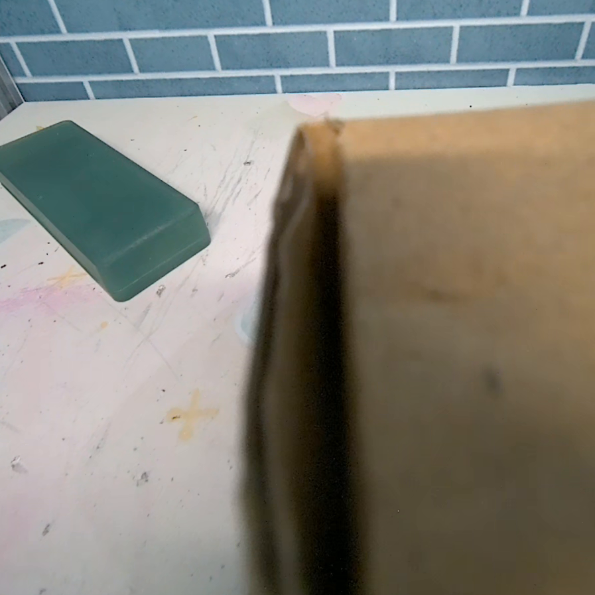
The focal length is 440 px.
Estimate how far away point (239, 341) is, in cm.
23.9
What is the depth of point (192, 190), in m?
0.342
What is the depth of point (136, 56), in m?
0.484
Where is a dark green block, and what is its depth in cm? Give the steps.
Location: (122, 221)
Edges: (56, 238), (134, 163)
Size in pixels = sqrt((134 - 56)^2 + (238 - 163)^2) = 108 px
Real size ≈ 7.2 cm
Distance from the camera = focal length * real size / size in pixels = 440 * 7.2 / 108 = 29.3 cm
